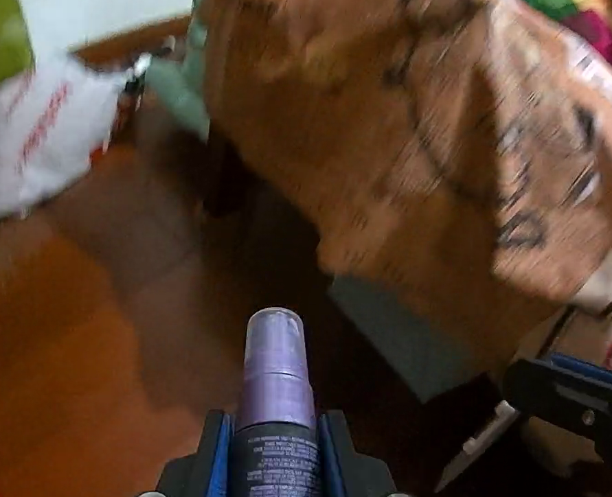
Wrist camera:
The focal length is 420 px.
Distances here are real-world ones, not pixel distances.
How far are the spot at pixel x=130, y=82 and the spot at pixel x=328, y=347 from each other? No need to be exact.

66 cm

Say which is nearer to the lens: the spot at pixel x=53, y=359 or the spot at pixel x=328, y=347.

the spot at pixel x=53, y=359

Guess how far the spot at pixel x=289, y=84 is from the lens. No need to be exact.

37 cm

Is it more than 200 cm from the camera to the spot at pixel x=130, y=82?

no

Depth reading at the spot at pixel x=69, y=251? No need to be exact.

61 cm

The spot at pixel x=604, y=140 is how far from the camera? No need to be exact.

28 cm

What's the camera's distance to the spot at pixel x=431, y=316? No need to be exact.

37 cm

